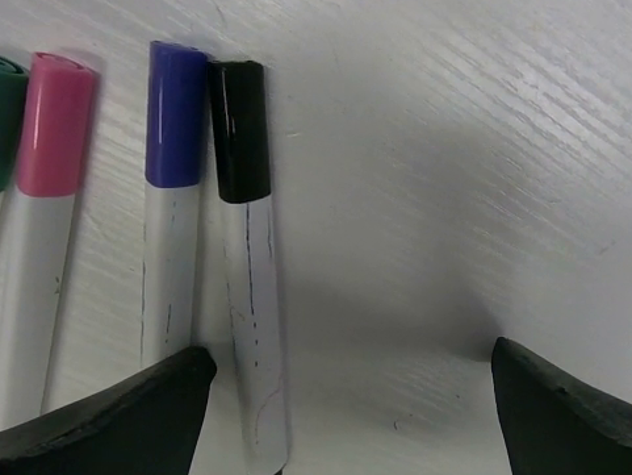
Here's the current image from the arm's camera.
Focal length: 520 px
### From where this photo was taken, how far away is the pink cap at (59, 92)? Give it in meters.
About 0.113 meters

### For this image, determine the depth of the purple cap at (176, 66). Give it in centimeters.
About 11.0 centimeters

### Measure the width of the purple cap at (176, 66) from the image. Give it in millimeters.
About 12 millimeters

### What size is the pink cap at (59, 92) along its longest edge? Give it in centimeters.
About 3.2 centimeters

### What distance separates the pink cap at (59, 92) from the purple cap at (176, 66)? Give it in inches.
About 1.1 inches

